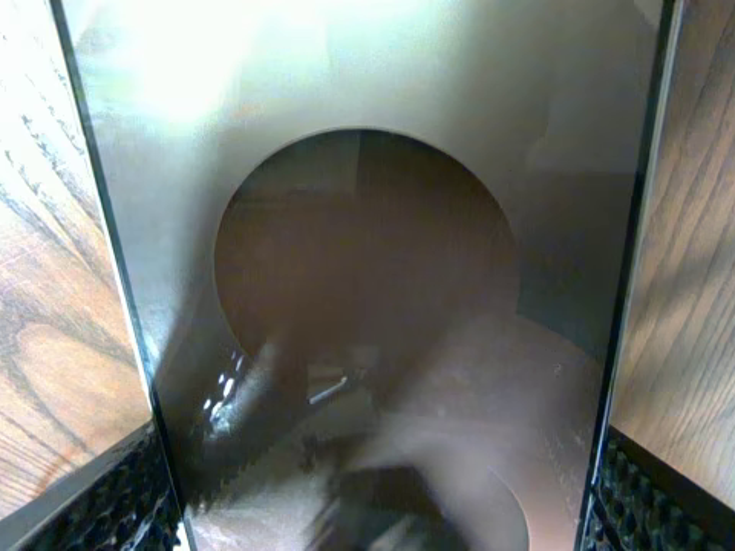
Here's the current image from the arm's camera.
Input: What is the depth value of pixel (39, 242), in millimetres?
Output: It's 168 mm away.
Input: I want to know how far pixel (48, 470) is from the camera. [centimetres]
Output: Depth: 27.0 cm.
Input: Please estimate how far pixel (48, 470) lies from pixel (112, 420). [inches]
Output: About 2.5 in.
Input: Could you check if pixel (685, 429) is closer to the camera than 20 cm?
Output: No.
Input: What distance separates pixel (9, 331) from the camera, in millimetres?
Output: About 195 mm.
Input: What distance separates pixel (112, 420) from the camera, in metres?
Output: Pixel (112, 420) sits about 0.246 m away.
